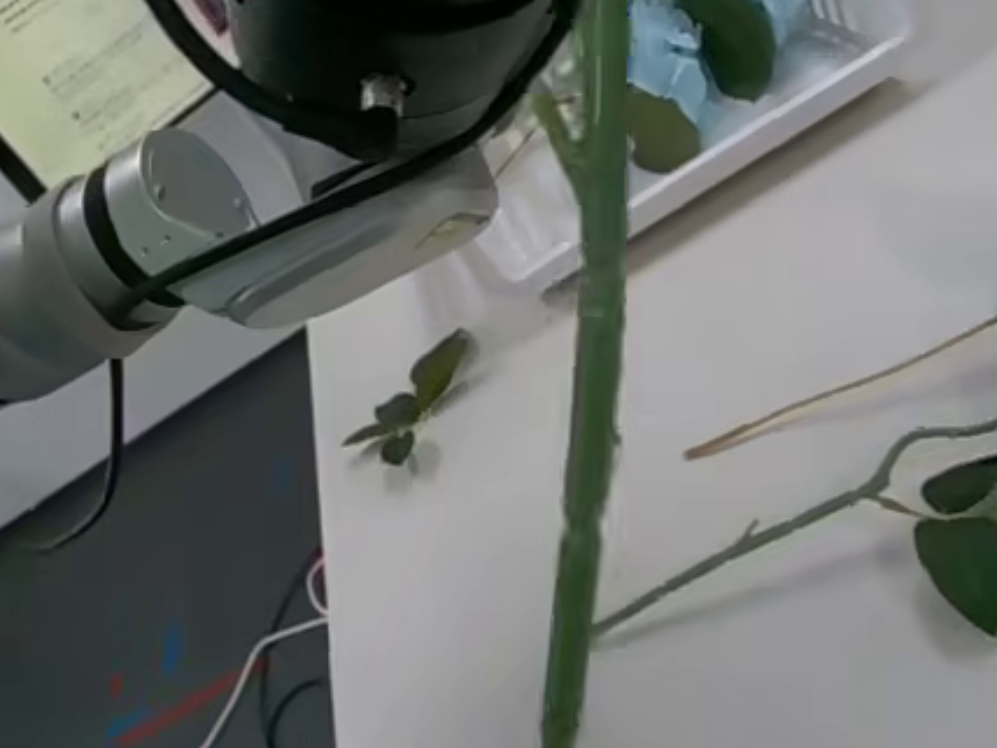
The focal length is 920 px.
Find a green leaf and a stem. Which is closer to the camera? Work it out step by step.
Green leaf: pixel (737, 40), depth ≈ 71.8 cm
Stem: pixel (884, 471), depth ≈ 43.0 cm
Depths: 43.0 < 71.8
Closer to the camera: stem
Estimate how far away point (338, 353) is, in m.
0.846
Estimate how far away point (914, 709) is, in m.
0.347
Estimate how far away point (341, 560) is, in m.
0.615
